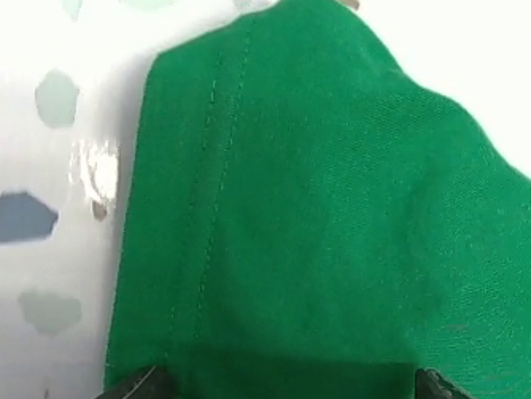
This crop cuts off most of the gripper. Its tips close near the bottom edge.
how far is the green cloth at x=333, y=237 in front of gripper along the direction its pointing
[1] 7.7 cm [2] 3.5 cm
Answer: [2] 3.5 cm
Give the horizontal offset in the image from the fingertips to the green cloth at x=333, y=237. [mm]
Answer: 11 mm right
